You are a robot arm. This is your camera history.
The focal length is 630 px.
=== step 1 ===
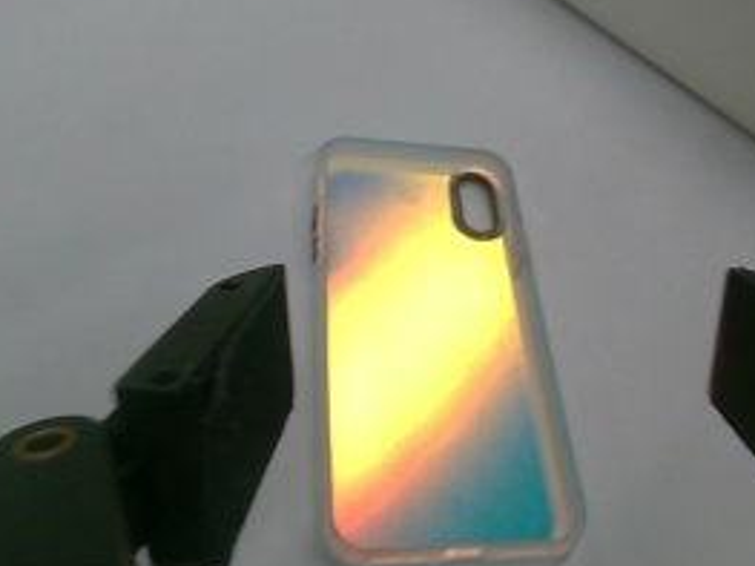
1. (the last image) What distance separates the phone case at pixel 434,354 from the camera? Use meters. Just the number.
0.200
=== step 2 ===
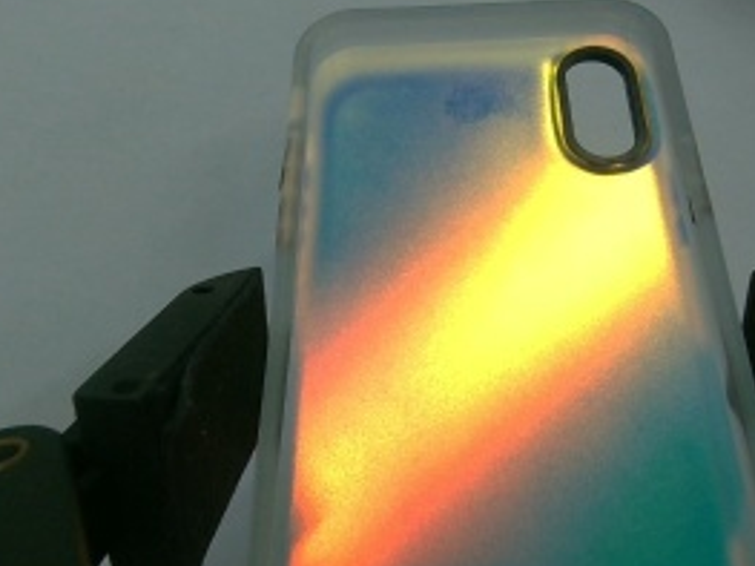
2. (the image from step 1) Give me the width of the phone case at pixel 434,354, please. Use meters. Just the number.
0.075
